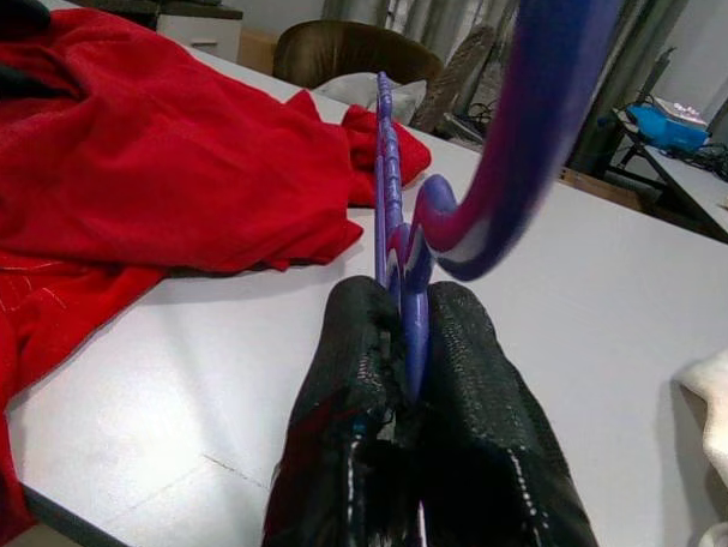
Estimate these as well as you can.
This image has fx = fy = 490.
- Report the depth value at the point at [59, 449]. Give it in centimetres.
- Roughly 18 cm
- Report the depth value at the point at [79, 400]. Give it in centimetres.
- Roughly 20 cm
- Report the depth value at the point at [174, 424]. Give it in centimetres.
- Roughly 20 cm
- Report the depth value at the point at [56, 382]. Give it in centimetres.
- Roughly 20 cm
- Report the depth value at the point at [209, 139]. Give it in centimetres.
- Roughly 31 cm
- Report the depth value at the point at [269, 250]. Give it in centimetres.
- Roughly 31 cm
